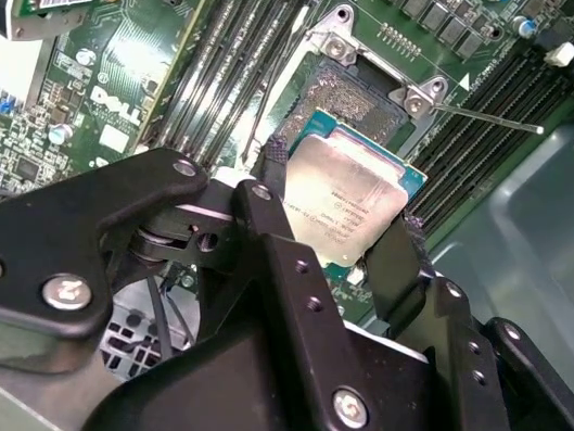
| range to the surface at column 335, row 65 | 203mm. |
| the surface at column 124, row 253 distance to camera | 93mm. |
| depth at the surface at column 131, row 139 | 232mm. |
| proximity winner the surface at column 362, row 391 vs the surface at column 430, row 93 | The surface at column 362, row 391. |
